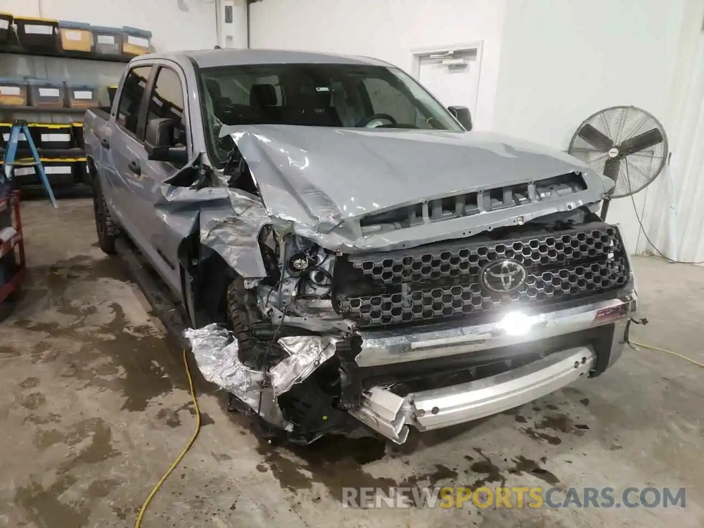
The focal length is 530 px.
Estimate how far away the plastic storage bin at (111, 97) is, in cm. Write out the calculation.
Opposite edges: (111, 85), (111, 106)
Actual size: about 29.6 cm
Size in pixels = 106 - 85 = 21 px
Depth = focal length * actual size / size in pixels = 530 * 29.6 / 21 = 747.0 cm
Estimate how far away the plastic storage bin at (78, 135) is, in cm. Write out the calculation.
Opposite edges: (76, 122), (78, 147)
Actual size: about 36.0 cm
Size in pixels = sqrt((78 - 76)^2 + (147 - 122)^2) = 25 px
Depth = focal length * actual size / size in pixels = 530 * 36.0 / 25 = 763.2 cm
